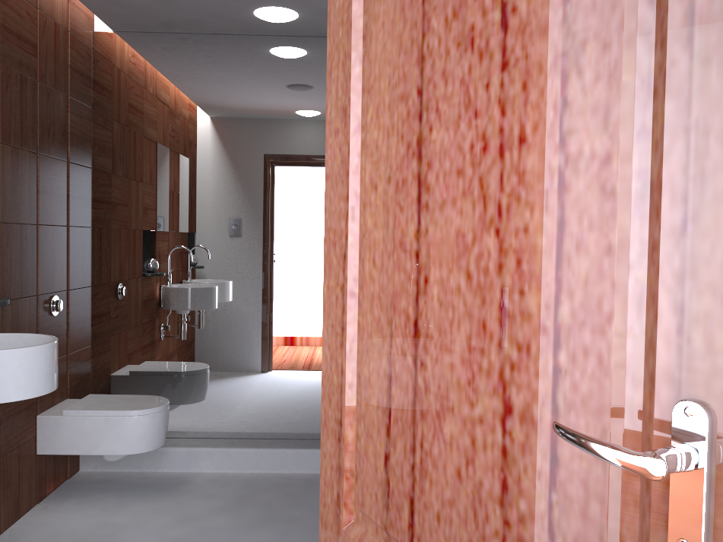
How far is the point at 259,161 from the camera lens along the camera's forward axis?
11.9 ft

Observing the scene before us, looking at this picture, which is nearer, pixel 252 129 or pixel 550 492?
pixel 550 492

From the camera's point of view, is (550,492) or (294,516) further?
(294,516)

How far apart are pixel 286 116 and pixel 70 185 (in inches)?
45.3

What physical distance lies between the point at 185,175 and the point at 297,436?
1.55 m

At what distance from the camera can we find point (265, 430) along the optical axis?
371 centimetres

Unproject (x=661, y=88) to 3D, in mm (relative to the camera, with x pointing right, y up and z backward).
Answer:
(205, 125, -459)

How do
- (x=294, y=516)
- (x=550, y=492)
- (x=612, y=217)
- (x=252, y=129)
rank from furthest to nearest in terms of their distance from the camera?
(x=252, y=129) → (x=294, y=516) → (x=550, y=492) → (x=612, y=217)

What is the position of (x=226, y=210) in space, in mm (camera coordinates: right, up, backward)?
(-727, 325, -3648)

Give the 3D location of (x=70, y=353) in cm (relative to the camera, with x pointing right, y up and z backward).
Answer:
(-146, -41, -339)

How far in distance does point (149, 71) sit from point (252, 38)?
58 cm

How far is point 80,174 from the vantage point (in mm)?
3475

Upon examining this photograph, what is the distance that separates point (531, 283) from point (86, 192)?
3391 millimetres

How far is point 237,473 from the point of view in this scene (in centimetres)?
354

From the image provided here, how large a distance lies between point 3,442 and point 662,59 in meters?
2.97

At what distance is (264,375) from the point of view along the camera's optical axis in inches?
145

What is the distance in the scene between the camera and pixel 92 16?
3.58m

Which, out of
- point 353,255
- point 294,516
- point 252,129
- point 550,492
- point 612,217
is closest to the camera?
point 612,217

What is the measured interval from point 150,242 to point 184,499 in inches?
53.2

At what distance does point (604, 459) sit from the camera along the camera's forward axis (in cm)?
44

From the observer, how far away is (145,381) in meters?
3.68

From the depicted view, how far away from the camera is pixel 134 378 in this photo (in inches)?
145

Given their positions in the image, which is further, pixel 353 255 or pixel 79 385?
pixel 79 385
